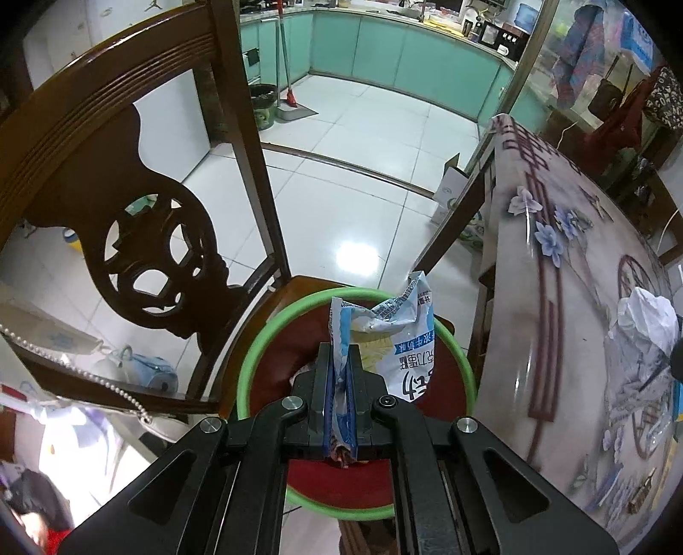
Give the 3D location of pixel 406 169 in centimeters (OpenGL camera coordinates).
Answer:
(40.6, 64.9, -139.8)

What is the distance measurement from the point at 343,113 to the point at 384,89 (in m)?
0.760

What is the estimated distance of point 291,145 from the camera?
1405 millimetres

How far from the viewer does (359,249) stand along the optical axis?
1.114 m

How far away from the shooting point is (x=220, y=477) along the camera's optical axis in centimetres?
5.3

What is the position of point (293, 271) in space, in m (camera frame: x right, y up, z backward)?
(-0.177, 0.035, -1.041)

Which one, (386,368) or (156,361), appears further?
(156,361)

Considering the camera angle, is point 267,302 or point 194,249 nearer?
point 194,249

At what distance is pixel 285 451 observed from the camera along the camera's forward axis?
65 millimetres

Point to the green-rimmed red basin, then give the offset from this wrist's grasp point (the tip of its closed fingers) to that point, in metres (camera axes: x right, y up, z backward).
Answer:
[256,342], offset (-0.077, -0.025, -0.109)

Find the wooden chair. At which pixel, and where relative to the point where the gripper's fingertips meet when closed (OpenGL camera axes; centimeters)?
(128, 179), offset (-19.7, 13.0, -4.6)

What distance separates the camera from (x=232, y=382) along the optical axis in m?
0.451

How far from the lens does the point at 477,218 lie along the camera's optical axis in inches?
41.18

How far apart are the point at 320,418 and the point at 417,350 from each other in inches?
3.61

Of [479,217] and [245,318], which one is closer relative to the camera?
[245,318]

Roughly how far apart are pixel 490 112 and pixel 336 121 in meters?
1.433

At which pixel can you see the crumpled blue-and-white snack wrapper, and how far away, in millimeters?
(386, 337), 143 millimeters

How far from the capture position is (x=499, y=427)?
0.528 feet

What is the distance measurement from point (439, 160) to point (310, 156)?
2.746 ft

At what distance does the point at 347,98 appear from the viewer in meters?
1.780
